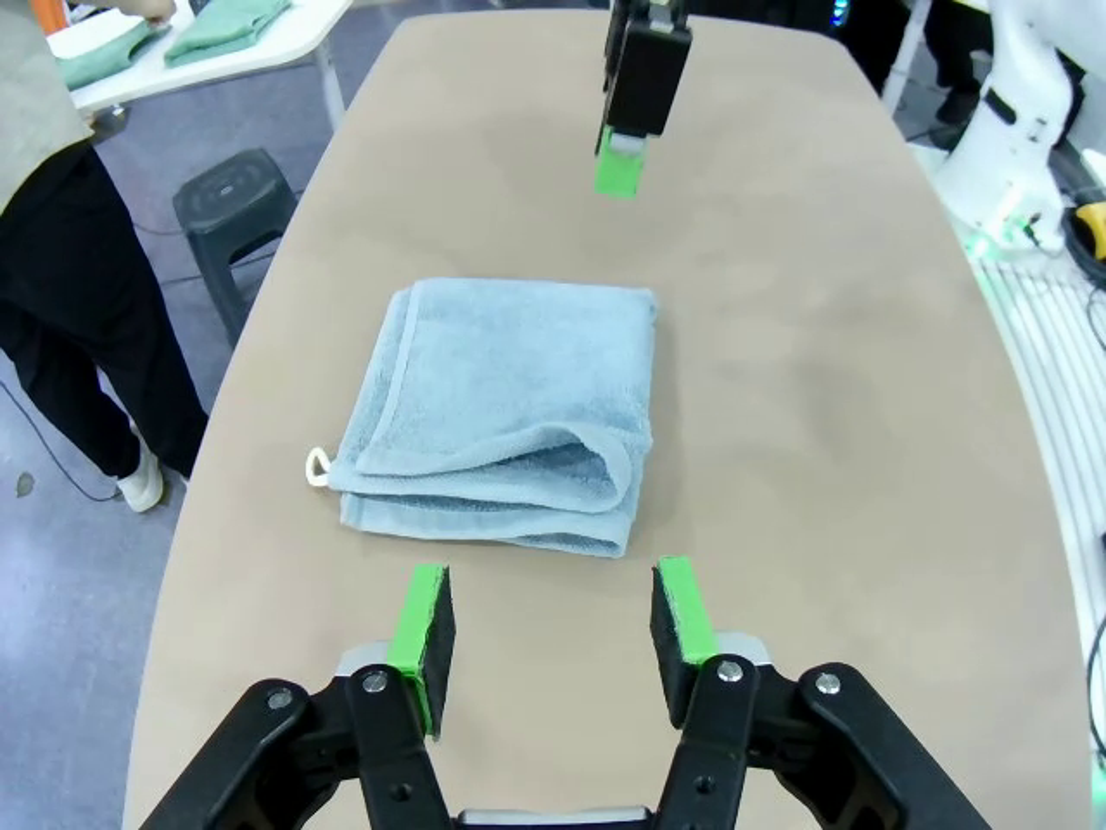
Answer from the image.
Operator: In this image, is the towel located at (496, 427) narrower than 40 centimetres? Reply YES or NO.
Robot: YES
Operator: Say the depth of the towel located at (496, 427).
Robot: 37.8 centimetres
